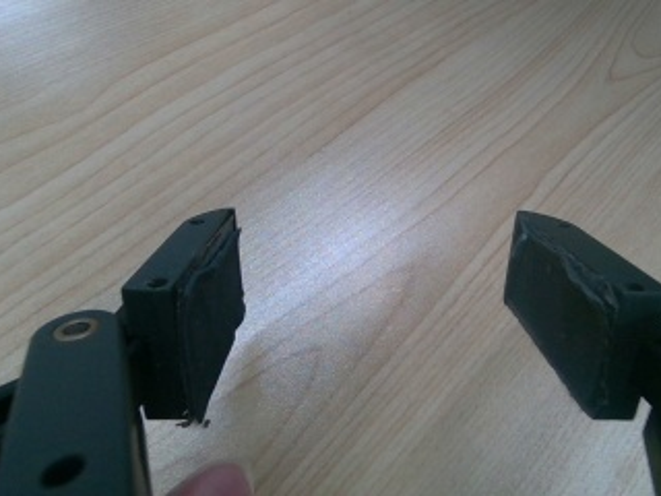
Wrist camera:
Along the viewing direction, how far away is pixel 476,180? Round it.
6 inches

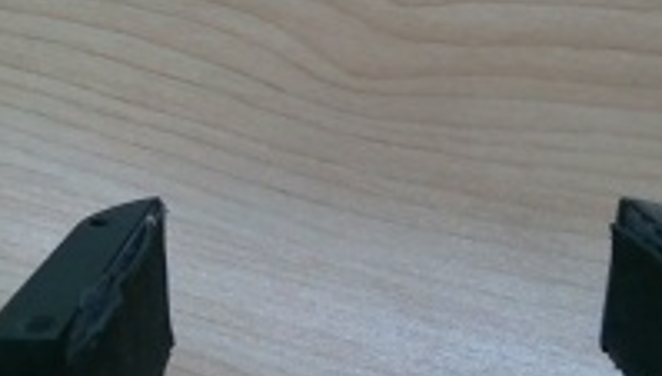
Along the viewing direction, how far away is pixel 201,281? Round it.
6 inches

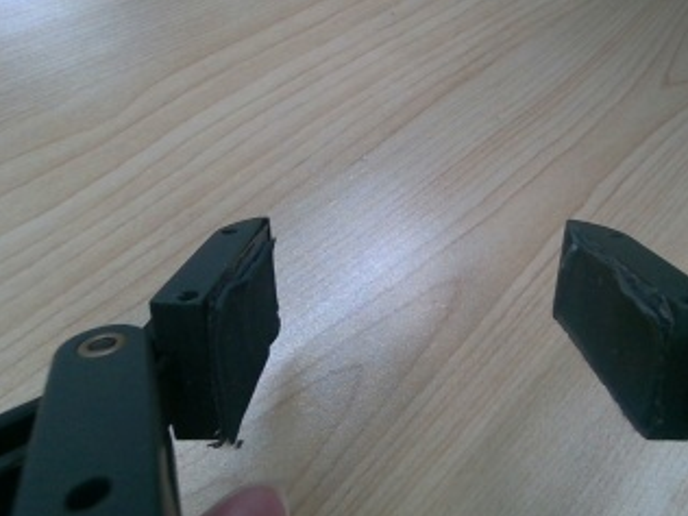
Along the viewing direction, how far away is pixel 532,138? Round it.
7 inches

